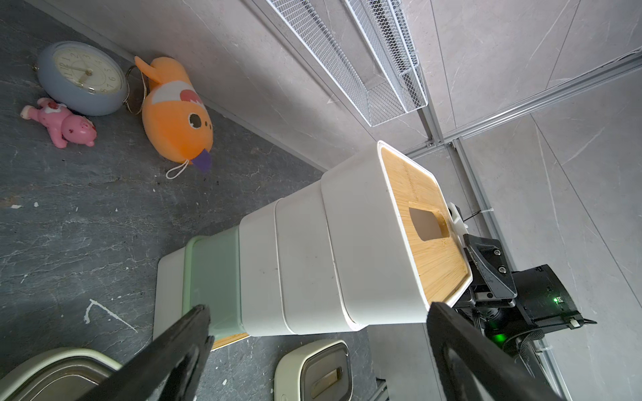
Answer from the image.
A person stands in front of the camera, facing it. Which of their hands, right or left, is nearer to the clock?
right
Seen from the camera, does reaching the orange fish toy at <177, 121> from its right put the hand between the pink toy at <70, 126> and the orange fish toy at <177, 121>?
no
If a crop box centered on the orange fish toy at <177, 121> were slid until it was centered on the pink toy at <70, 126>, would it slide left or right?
left
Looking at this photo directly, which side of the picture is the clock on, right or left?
left
